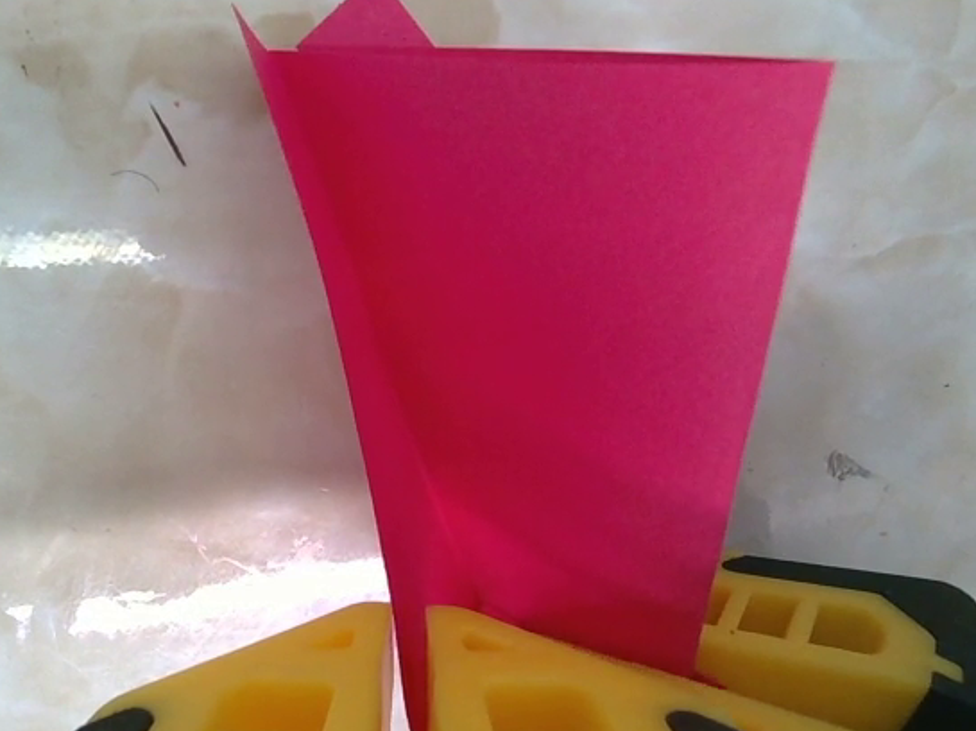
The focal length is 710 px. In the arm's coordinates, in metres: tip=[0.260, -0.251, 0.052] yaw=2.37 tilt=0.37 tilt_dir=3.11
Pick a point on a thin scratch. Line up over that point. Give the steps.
Thin scratch: at (172, 142)
Where the gripper would land: (351, 522)
Error right in the picture ≈ -0.027 m
Error up in the picture ≈ 0.067 m
Picture right, in the arm's axes = (cos(yaw), sin(yaw)) = (cos(2.37), sin(2.37)) = (-0.717, 0.697)
Picture up, in the arm's axes = (-sin(yaw), cos(yaw)) = (-0.697, -0.717)
Move = error right × picture right + error up × picture up = -0.027 × (-0.717, 0.697) + 0.067 × (-0.697, -0.717) = (-0.027, -0.067) m
New position = tip + move = (0.260, -0.251) + (-0.027, -0.067) = (0.233, -0.318) m
Distance to move = √((-0.027)² + (-0.067)²) = 0.072 m
Lined up before moving (within 0.02 m)? 0.072 ≥ 0.02, so no
